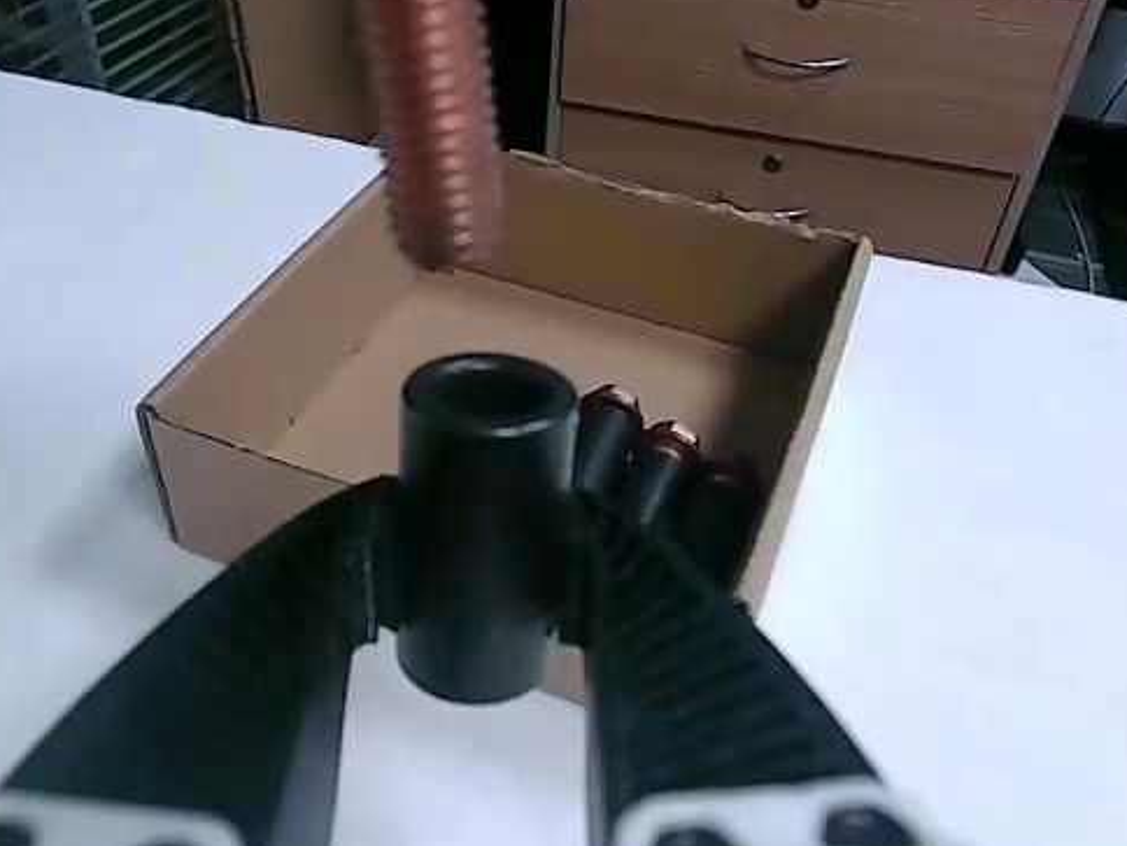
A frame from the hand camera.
Question: What is the longest measurement of the black sleeve? Tell me briefly.
Answer: Around 4.4cm long.

Question: Before the grasp: does the black sleeve fit within a 0.9cm grip aperture? Yes or no?
Answer: no

Question: How much distance separates the camera from the black sleeve? Tell me briefly.
Answer: Roughly 11.9cm from the viewpoint.

